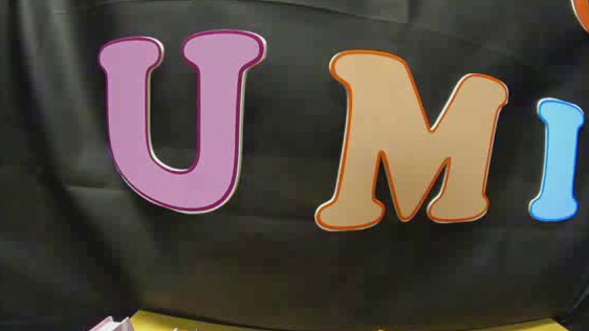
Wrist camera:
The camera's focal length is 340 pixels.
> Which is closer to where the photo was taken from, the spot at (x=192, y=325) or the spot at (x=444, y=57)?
the spot at (x=444, y=57)
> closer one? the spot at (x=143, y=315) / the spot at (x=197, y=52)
the spot at (x=197, y=52)
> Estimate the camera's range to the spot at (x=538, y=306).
52.2 centimeters
